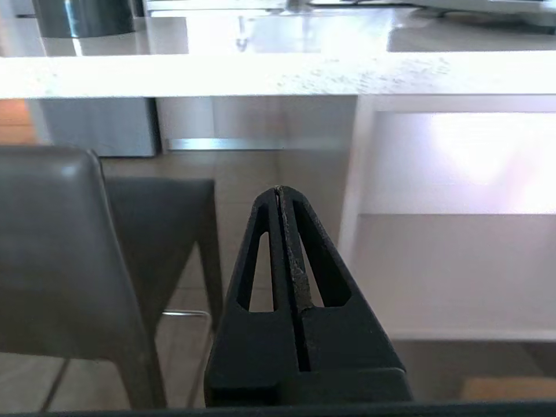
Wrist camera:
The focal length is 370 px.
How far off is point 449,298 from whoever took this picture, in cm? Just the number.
62.7

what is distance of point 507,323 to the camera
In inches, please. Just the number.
23.1

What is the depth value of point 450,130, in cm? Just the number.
75.6

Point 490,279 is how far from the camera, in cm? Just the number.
67.0

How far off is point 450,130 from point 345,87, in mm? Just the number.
477

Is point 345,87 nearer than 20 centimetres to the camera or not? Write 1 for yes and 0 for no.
0

